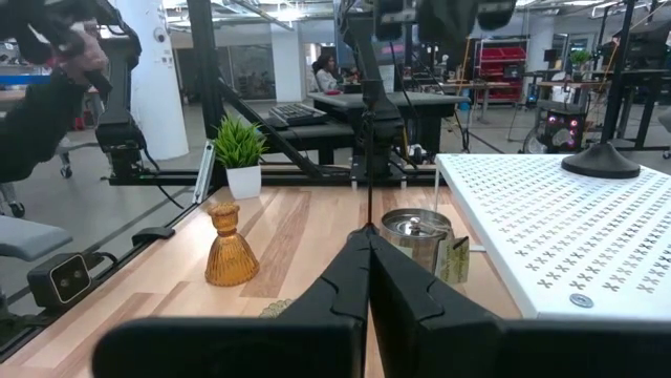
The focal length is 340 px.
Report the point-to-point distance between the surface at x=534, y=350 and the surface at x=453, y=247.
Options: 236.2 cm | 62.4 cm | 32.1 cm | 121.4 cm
32.1 cm
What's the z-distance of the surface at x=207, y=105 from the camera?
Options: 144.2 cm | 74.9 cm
74.9 cm
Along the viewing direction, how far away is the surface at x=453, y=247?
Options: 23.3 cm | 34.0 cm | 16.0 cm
34.0 cm
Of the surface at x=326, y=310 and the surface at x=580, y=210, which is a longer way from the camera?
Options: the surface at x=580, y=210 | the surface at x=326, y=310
the surface at x=580, y=210
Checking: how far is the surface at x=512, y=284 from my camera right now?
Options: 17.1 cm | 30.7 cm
17.1 cm
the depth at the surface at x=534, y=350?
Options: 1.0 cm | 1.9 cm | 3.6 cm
3.6 cm
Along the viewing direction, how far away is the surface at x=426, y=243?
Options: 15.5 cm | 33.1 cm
33.1 cm
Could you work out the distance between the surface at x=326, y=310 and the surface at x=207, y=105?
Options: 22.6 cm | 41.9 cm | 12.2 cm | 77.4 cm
77.4 cm
